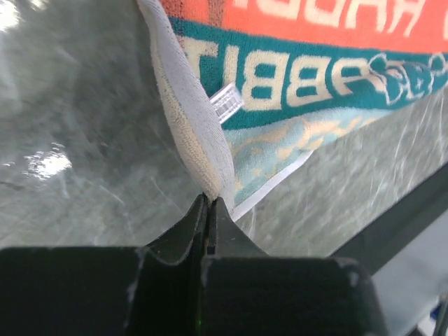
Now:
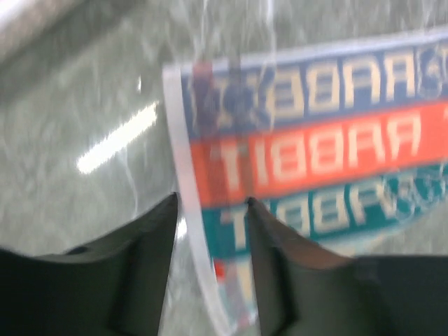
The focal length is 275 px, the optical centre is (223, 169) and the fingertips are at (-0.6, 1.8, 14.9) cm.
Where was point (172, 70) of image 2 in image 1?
out of view
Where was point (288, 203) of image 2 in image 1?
[263, 54]
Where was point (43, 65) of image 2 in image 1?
out of view
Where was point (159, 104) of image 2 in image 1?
out of view
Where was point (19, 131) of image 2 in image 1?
out of view
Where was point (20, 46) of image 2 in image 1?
out of view
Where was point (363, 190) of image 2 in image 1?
[348, 65]
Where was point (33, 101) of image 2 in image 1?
out of view
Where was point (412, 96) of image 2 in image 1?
out of view
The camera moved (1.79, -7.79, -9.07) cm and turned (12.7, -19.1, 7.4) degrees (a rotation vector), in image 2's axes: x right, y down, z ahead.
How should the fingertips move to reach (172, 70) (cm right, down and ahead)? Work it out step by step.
Match in image 1: out of view, so can't triangulate
Estimated depth ≈ 23.1 cm
Right of the camera = (x − centre x) × depth ÷ focal length = (172 − 223) × 23.1 ÷ 275 = -4.3 cm
Down from the camera = (y − centre y) × depth ÷ focal length = (70 − 169) × 23.1 ÷ 275 = -8.3 cm
Offset = (right, down, depth) − fingertips = (-4.3, -8.3, 23.1) − (-0.6, 1.8, 14.9) = (-3.7, -10.1, 8.2) cm
Between the fingers? no
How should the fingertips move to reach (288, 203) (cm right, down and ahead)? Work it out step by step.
Match in image 1: (263, 54)
Lens distortion: small
With the camera's turn undone = (263, 54) rotated by (-12.7, 19.1, -7.4) degrees = (346, 103)
Shift in y = 103 − 203 = -100 px
Pixels from centre = 103 − 169 = -66 px
Depth = (focal length × move down − pixels from centre × move ahead) ÷ shift = (275 × (-7.79) − (-66) × (-9.07)) ÷ (-100) = (-2142.25 − 598.62) ÷ (-100) = -2740.87 ÷ (-100) = 27.4 cm
Right of the camera = (x − centre x) × depth ÷ focal length = (288 − 223) × 27.4 ÷ 275 = 6.5 cm
Down from the camera = (y − centre y) × depth ÷ focal length = (203 − 169) × 27.4 ÷ 275 = 3.4 cm
Offset = (right, down, depth) − fingertips = (6.5, 3.4, 27.4) − (-0.6, 1.8, 14.9) = (7.1, 1.6, 12.5) cm
Between the fingers? no
